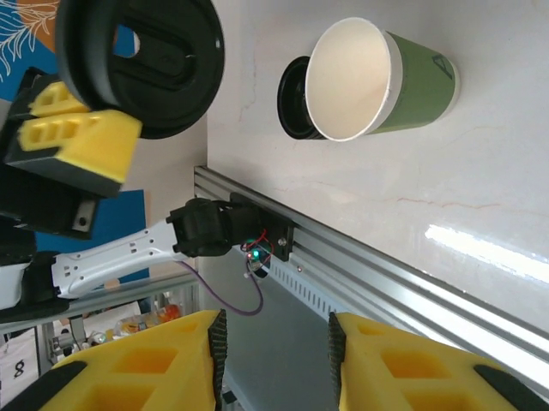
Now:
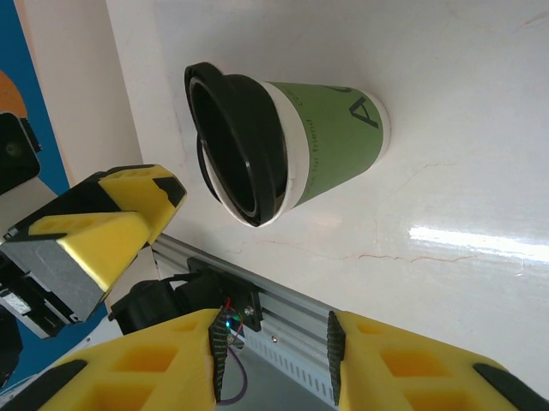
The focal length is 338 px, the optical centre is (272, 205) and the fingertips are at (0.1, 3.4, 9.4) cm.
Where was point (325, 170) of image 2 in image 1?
[404, 111]
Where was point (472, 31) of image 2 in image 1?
[546, 19]
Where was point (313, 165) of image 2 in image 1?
[397, 105]
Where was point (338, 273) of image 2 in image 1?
[375, 213]
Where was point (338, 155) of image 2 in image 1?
[415, 99]
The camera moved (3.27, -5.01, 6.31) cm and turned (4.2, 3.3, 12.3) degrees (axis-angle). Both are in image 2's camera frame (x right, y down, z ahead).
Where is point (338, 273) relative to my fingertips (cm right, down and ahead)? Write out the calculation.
Same point in image 1: (375, 213)
Lens distortion: small
Corrected for the turn = (375, 213) rotated by (-4.2, -3.3, -12.3) degrees = (356, 218)
Disparity in y = 218 - 273 = -55 px
Pixels from centre = 218 - 205 = 13 px
Depth = (focal length · move down - pixels from centre · move ahead) / disparity = (338 · (-5.01) - 13 · 6.31) / (-55) = (-1693.38 - 82.03) / (-55) = -1775.41 / (-55) = 32.3 cm
Right of the camera = (x - centre x) · depth / focal length = (338 - 272) · 32.3 / 338 = 6.3 cm
Down from the camera = (y - centre y) · depth / focal length = (273 - 205) · 32.3 / 338 = 6.5 cm
Offset = (right, down, depth) - fingertips = (6.3, 6.5, 32.3) - (0.1, 3.4, 9.4) = (6.2, 3.1, 22.9) cm
Would closing now pinch that exact spot? no
